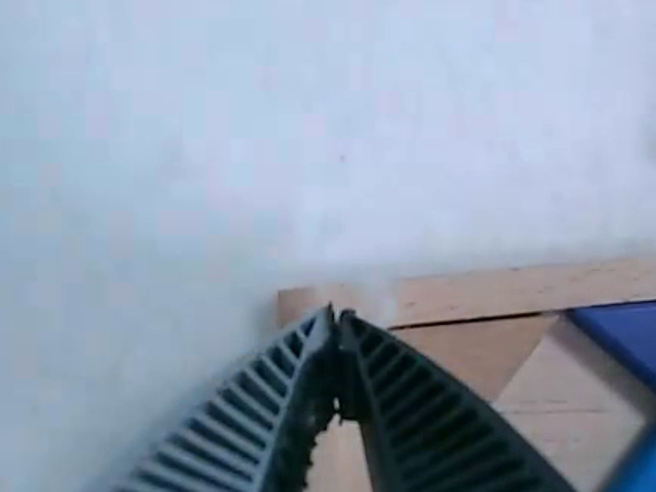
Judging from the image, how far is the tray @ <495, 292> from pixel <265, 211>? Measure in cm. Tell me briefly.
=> The real-world distance between the tray @ <495, 292> and pixel <265, 211> is approximately 5.4 cm.
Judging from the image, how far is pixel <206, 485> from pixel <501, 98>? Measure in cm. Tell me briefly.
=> The real-world distance between pixel <206, 485> and pixel <501, 98> is approximately 11.0 cm.
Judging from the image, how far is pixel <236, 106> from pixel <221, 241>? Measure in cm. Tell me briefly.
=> The real-world distance between pixel <236, 106> and pixel <221, 241> is approximately 3.1 cm.
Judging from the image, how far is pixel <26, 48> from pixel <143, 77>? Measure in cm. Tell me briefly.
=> The real-world distance between pixel <26, 48> and pixel <143, 77> is approximately 2.7 cm.
